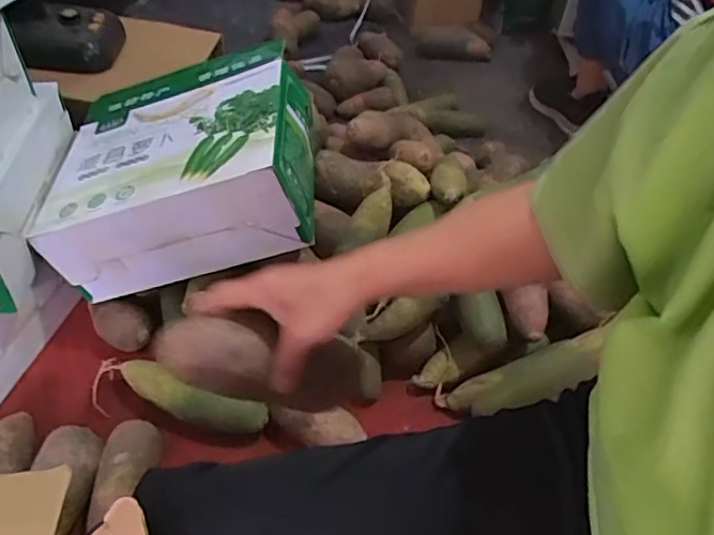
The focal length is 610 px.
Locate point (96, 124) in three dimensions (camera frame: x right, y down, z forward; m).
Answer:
(-0.419, -0.230, 0.967)

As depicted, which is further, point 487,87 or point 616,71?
point 487,87

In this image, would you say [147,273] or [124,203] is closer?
[124,203]

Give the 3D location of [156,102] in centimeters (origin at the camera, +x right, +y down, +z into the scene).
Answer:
(-31.7, -26.2, 95.5)

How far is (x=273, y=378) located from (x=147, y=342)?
0.449 metres

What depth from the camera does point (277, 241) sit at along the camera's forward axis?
2.652 ft

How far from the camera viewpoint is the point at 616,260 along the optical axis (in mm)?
366

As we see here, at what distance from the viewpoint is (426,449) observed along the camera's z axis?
1.280 ft

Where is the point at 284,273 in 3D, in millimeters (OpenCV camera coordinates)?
(-58, 5, 480)

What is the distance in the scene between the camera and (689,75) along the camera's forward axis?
10.65 inches

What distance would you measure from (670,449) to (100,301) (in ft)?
2.647

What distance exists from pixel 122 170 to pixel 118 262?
0.127 metres

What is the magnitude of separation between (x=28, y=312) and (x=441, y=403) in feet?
1.937

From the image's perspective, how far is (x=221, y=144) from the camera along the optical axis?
31.34 inches

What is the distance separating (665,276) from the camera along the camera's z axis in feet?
0.990

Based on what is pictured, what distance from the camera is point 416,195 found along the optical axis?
927 millimetres

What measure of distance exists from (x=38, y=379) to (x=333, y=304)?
0.574m

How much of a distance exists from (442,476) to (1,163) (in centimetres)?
70.4

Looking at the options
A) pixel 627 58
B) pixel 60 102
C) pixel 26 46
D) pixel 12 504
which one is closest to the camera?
pixel 12 504

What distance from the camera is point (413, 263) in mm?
463

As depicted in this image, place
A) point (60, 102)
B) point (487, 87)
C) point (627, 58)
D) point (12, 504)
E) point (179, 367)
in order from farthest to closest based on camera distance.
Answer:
point (487, 87), point (627, 58), point (60, 102), point (179, 367), point (12, 504)

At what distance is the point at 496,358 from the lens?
85.0 cm

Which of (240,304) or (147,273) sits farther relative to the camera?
(147,273)
